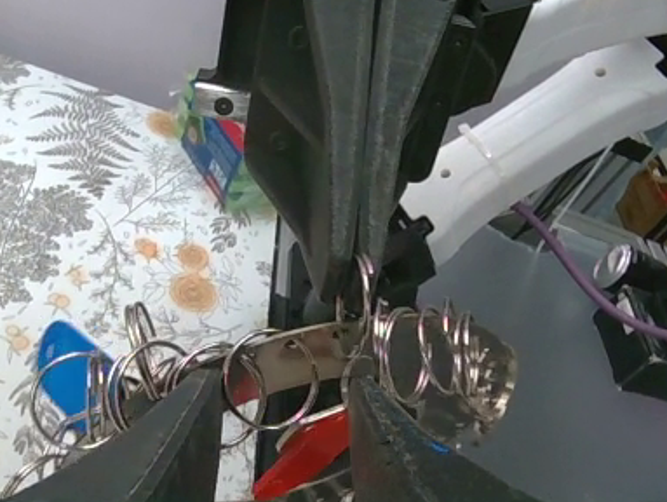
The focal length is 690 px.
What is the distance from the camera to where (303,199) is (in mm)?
182

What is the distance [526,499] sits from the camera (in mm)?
79

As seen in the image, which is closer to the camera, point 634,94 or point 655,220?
point 634,94

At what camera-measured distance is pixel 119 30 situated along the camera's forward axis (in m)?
0.677

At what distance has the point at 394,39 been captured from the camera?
0.536ft

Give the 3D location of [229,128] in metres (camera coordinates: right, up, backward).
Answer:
(-0.092, 0.107, -0.606)

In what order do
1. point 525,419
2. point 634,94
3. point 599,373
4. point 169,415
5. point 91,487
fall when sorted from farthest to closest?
point 599,373, point 525,419, point 634,94, point 169,415, point 91,487

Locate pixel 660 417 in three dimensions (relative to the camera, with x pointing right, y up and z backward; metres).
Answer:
(0.328, -0.167, -0.690)

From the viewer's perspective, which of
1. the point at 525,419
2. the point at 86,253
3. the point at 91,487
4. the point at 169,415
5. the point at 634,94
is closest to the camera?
the point at 91,487

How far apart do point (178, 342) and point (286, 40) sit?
0.354m

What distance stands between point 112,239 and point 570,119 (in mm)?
354

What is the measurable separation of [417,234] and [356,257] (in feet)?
1.033

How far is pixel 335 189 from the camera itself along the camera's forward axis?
0.152 metres

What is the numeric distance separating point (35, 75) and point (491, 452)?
0.543m

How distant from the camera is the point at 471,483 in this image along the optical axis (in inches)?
3.34

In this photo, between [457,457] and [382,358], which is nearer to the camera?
[457,457]

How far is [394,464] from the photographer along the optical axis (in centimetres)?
9.3

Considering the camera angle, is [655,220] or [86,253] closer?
[86,253]

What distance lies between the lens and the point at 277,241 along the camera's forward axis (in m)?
0.632

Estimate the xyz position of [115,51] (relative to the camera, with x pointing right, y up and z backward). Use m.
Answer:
(-0.219, 0.200, -0.690)

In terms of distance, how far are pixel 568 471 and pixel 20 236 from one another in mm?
491

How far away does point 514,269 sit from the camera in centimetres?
76.2

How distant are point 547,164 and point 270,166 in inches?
12.86
